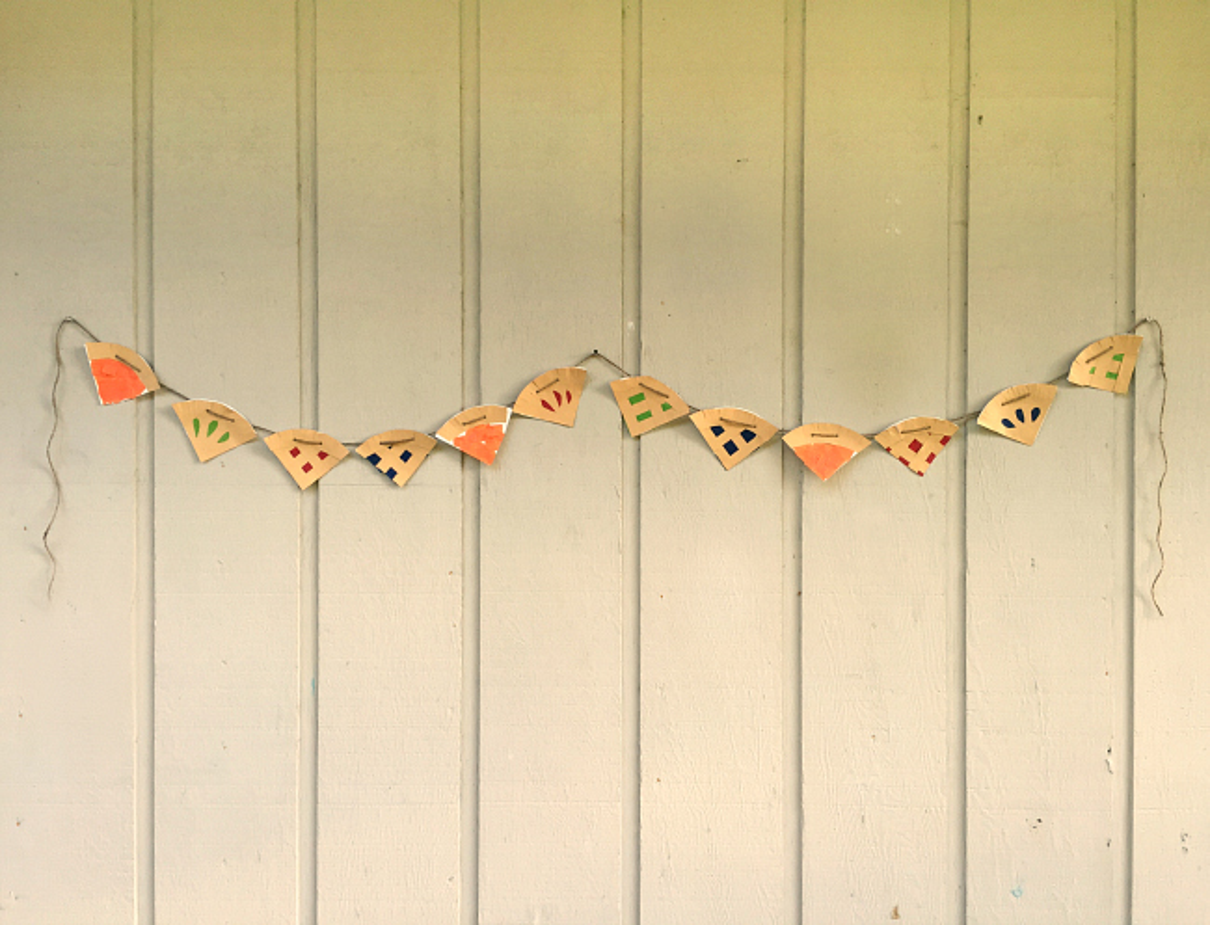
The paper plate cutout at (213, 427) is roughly 14cm across.
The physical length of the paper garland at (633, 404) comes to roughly 166cm.
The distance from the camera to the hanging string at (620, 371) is 172cm.
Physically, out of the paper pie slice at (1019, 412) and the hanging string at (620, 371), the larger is the hanging string.
